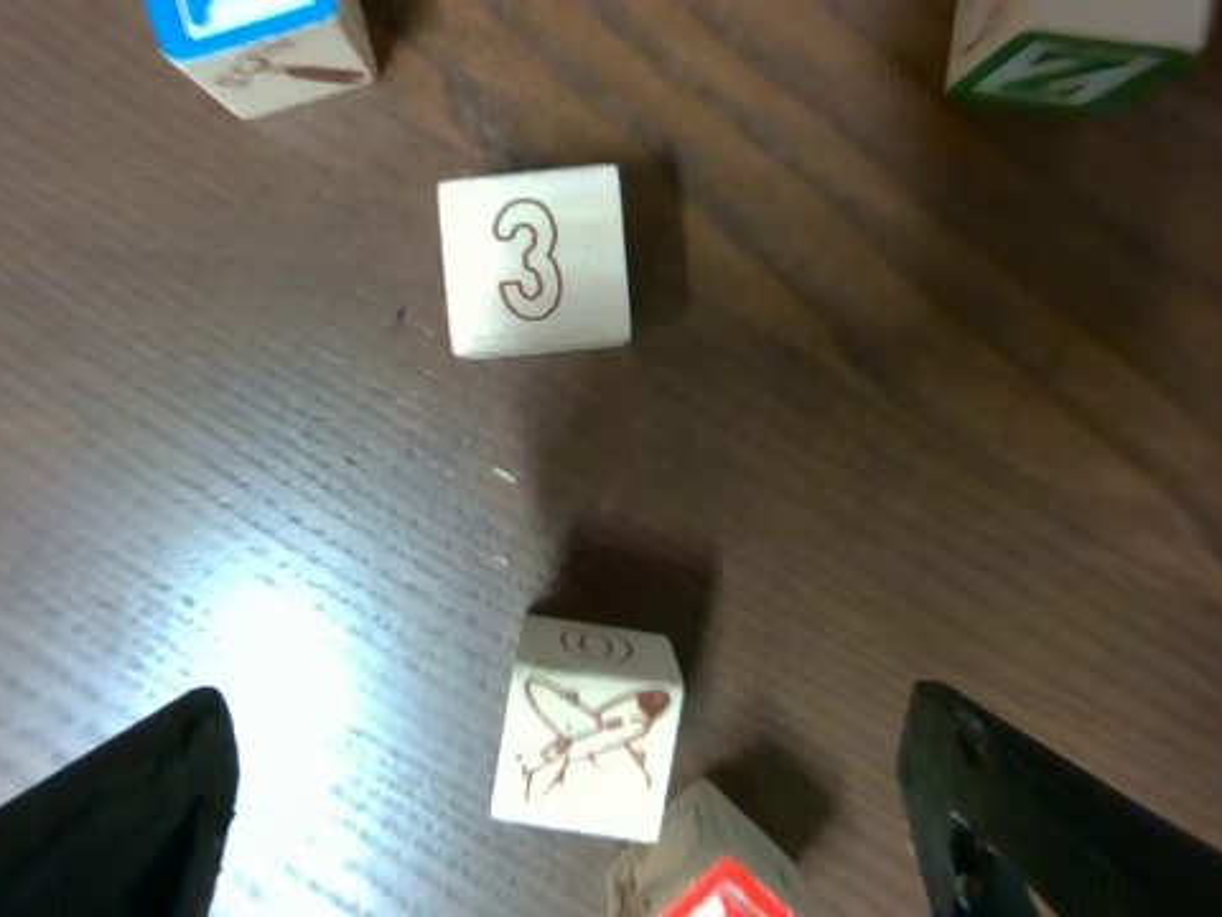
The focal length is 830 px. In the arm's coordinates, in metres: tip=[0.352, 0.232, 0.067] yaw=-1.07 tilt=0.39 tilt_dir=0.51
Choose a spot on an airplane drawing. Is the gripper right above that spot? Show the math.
Airplane drawing: pixel (596, 729)
Where the gripper would land: (553, 630)
Offset right in the picture ≈ 0.007 m
Offset up in the picture ≈ -0.014 m
Picture right, in the arm's axes = (cos(yaw), sin(yaw)) = (cos(-1.07), sin(-1.07)) = (0.480, -0.877)
Picture up, in the arm's axes = (-sin(yaw), cos(yaw)) = (0.877, 0.480)
Move = offset right × picture right + offset up × picture up = 0.007 × (0.480, -0.877) + (-0.014) × (0.877, 0.480) = (-0.009, -0.013) m
Goal = tip + move = (0.352, 0.232) + (-0.009, -0.013) = (0.343, 0.219) m
Length of the move = √((-0.009)² + (-0.013)²) = 0.016 m
Lined up (within 0.02 m)? 0.016 < 0.02, so yes
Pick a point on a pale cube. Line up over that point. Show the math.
Pale cube: pixel (716, 869)
Where the gripper would land: (553, 630)
Offset right in the picture ≈ 0.029 m
Offset up in the picture ≈ -0.040 m
Picture right, in the arm's axes = (cos(yaw), sin(yaw)) = (cos(-1.07), sin(-1.07)) = (0.480, -0.877)
Picture up, in the arm's axes = (-sin(yaw), cos(yaw)) = (0.877, 0.480)
Move = offset right × picture right + offset up × picture up = 0.029 × (0.480, -0.877) + (-0.040) × (0.877, 0.480) = (-0.021, -0.045) m
Goal = tip + move = (0.352, 0.232) + (-0.021, -0.045) = (0.331, 0.187) m
Length of the move = √((-0.021)² + (-0.045)²) = 0.050 m
Lined up already (within 0.02 m)? 0.050 ≥ 0.02, so no
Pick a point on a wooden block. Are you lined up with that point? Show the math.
Wooden block: pixel (273, 52)
Where the gripper would land: (553, 630)
Offset right in the picture ≈ -0.049 m
Offset up in the picture ≈ 0.101 m
Picture right, in the arm's axes = (cos(yaw), sin(yaw)) = (cos(-1.07), sin(-1.07)) = (0.480, -0.877)
Picture up, in the arm's axes = (-sin(yaw), cos(yaw)) = (0.877, 0.480)
Move = offset right × picture right + offset up × picture up = -0.049 × (0.480, -0.877) + 0.101 × (0.877, 0.480) = (0.065, 0.091) m
Goal = tip + move = (0.352, 0.232) + (0.065, 0.091) = (0.417, 0.323) m
Length of the move = √(0.065² + 0.091²) = 0.112 m
Lined up (within 0.02 m)? 0.112 ≥ 0.02, so no
